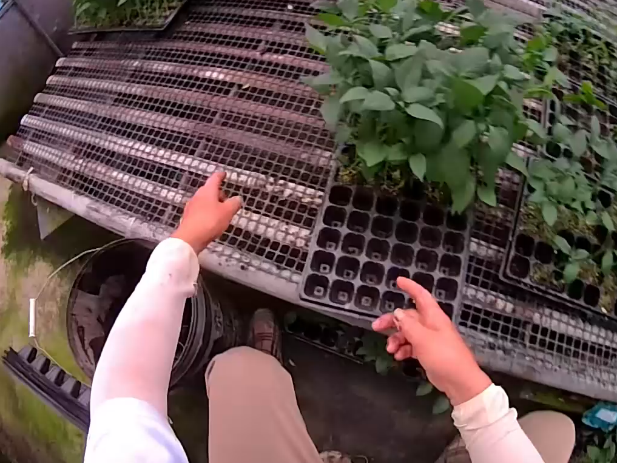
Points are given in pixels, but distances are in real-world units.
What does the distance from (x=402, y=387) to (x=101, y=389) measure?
767 mm

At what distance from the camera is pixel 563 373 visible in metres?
0.539

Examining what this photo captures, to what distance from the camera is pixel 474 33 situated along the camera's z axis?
21.55 inches

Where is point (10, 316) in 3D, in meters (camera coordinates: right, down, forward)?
(-1.160, 0.324, 1.076)

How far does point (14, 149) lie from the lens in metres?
0.973

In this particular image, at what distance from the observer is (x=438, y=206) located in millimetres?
655

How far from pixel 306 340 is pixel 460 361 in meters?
0.570

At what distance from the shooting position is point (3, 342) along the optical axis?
1.026 meters

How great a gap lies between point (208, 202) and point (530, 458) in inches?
20.46

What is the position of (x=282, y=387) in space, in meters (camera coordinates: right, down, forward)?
(-0.037, 0.210, 0.474)

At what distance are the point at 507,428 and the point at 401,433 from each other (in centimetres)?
57.7

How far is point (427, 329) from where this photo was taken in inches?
15.60

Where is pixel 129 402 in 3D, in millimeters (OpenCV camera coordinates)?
(-155, 145, 269)

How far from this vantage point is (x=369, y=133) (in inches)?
21.17

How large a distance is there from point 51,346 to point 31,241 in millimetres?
433

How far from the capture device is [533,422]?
0.465 m

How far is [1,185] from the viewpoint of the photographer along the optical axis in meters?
1.303
